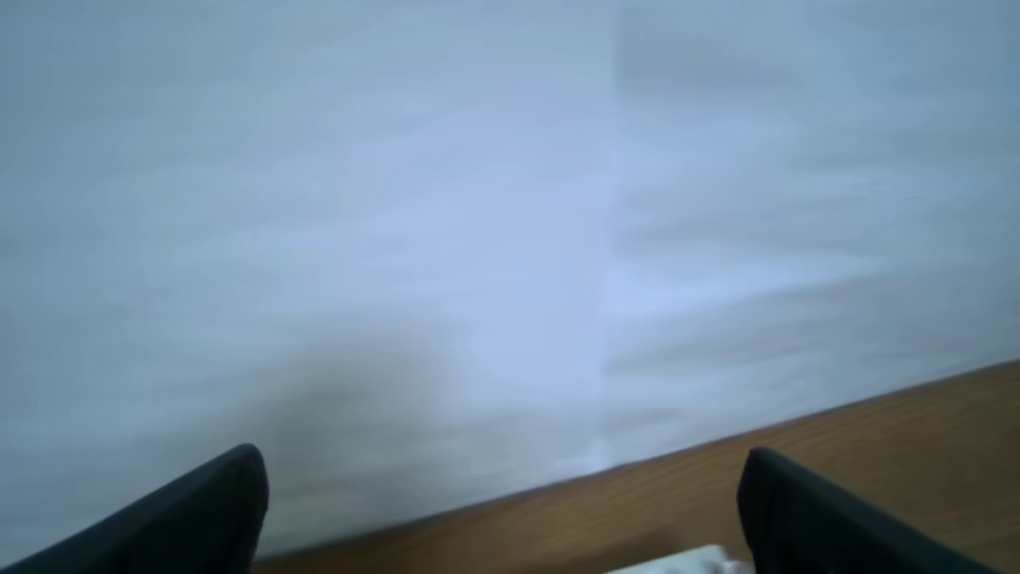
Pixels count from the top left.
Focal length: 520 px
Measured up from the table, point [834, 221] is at 279 millimetres.
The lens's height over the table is 522 millimetres.
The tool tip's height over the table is 437 millimetres.
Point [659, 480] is 0 millimetres above the table.
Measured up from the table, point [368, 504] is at 46 millimetres.
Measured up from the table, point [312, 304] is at 301 millimetres.
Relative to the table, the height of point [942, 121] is 356 millimetres.
